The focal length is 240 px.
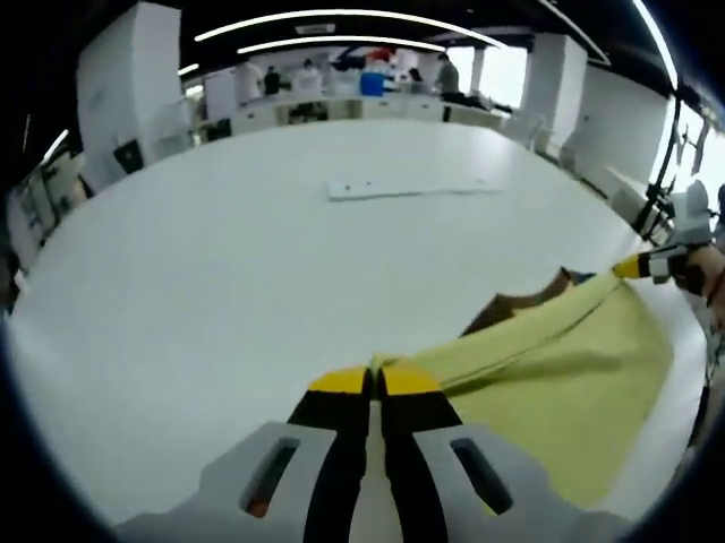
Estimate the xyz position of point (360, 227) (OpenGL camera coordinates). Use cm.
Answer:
(-1.2, 4.2, -26.5)

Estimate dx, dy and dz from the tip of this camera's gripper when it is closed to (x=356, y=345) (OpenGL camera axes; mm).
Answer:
(-8, -6, -39)

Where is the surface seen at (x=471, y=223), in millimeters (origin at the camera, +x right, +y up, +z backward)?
(126, 53, -280)

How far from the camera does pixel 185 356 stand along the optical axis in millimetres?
141

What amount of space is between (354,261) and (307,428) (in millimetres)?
173

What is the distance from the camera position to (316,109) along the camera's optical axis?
393.6 centimetres

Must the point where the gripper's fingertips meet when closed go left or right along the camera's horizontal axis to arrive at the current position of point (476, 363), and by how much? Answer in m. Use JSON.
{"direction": "right", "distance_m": 0.065}

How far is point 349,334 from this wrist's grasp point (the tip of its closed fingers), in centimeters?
4.7

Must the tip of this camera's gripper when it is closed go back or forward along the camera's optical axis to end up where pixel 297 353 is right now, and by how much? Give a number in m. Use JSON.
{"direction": "forward", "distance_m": 0.032}

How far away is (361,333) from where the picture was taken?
170 millimetres

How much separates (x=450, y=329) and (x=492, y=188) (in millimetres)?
305

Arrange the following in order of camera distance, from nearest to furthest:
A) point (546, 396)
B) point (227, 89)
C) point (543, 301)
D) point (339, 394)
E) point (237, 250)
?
point (339, 394), point (546, 396), point (543, 301), point (237, 250), point (227, 89)

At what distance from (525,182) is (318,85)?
6.567 feet

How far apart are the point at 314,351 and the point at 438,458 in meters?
0.127

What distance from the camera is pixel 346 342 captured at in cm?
16.5

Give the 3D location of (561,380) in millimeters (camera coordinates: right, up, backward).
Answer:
(145, -87, -124)

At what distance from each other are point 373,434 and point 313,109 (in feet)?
16.757

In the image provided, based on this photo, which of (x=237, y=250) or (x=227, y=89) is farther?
(x=227, y=89)

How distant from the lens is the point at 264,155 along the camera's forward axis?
47.1 cm

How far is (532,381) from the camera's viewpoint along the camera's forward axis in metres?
0.126

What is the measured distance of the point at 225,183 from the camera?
36.9 cm

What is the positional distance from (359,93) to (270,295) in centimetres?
232.2

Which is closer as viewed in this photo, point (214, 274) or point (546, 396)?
point (546, 396)

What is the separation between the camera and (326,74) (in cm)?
163.2

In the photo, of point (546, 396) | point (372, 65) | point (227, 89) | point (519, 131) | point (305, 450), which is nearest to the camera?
point (305, 450)

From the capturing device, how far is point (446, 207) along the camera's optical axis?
1.003 ft
